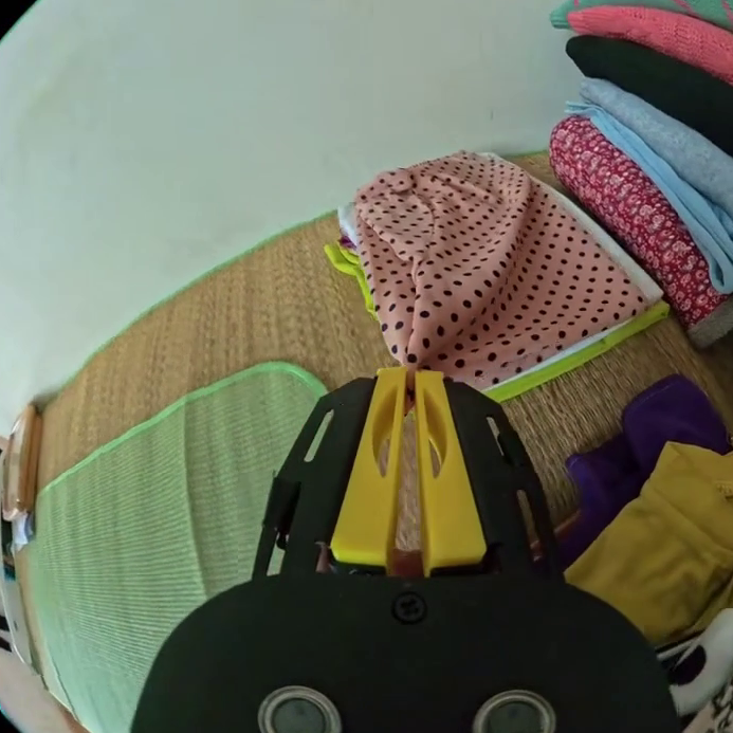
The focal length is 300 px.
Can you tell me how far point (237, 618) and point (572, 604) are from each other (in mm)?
64

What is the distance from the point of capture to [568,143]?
0.298 metres

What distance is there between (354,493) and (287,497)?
0.058ft

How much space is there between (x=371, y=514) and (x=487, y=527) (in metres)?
0.028

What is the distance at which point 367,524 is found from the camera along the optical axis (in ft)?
0.209

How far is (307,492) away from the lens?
0.071 metres

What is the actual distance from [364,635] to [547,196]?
1.429ft

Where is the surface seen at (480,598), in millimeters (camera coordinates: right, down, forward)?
(20, 43, 41)

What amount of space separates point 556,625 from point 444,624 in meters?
0.021

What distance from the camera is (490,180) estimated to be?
327mm

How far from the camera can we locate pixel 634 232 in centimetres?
24.5

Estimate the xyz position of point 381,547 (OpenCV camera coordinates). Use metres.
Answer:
(0.002, 0.040, 0.059)

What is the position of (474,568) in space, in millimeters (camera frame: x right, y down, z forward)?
(23, 46, 54)

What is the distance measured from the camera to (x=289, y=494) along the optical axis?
0.072 m

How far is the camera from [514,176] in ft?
1.043

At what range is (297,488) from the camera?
7.4 cm

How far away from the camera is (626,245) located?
0.270m
